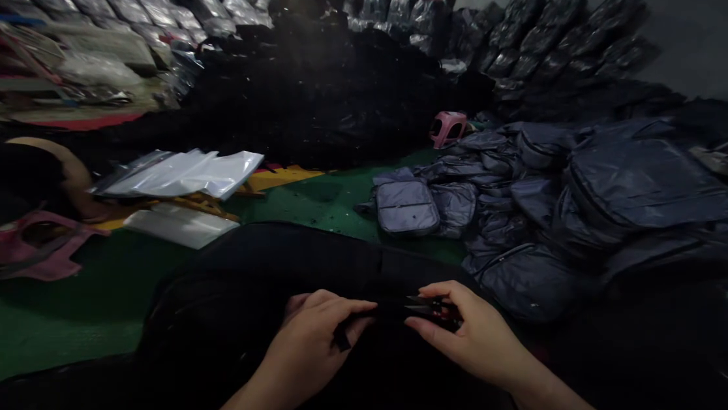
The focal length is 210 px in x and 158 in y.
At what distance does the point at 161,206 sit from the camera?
1.272 metres

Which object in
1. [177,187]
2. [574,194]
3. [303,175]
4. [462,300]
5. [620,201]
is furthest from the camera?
[303,175]

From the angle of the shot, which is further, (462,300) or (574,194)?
(574,194)

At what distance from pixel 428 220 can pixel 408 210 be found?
0.142 meters

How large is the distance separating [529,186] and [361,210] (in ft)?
3.137

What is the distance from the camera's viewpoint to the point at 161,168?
1.133 meters

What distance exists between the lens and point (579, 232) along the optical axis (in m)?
0.722

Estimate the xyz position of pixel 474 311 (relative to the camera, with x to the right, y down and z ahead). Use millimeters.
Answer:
(112, 142, 189)

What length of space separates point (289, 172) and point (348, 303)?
64.83 inches

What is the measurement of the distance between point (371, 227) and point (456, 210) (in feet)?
1.742

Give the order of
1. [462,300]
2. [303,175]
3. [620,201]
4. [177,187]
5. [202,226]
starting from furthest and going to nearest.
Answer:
[303,175], [202,226], [177,187], [620,201], [462,300]

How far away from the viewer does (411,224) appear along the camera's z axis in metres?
1.103

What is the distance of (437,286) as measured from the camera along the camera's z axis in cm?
22.4

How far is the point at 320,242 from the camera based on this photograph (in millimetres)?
303

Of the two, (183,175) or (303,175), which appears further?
(303,175)

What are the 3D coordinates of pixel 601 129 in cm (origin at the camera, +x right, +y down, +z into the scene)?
(104.3, -44.1, 79.7)

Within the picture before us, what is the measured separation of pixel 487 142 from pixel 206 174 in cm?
169.5

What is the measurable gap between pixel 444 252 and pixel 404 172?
2.771ft

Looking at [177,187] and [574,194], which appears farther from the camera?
[177,187]

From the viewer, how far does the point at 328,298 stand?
23.4cm

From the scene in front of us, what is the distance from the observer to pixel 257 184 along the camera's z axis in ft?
5.148

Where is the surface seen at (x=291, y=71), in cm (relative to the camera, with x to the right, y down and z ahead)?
(-48.6, -121.4, 154.9)

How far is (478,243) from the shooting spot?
110.1cm
